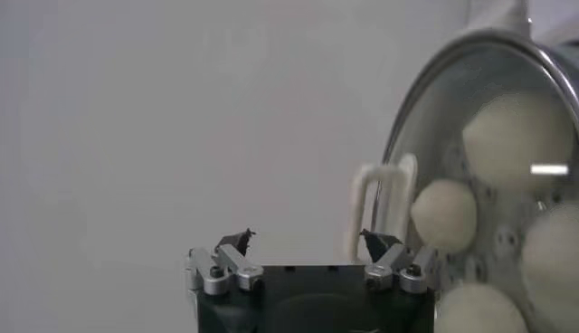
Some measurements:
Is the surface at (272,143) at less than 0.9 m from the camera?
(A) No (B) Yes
B
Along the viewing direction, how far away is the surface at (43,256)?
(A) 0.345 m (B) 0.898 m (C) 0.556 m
C
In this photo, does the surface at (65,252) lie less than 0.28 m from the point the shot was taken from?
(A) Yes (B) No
B
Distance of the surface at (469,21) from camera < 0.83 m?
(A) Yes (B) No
A
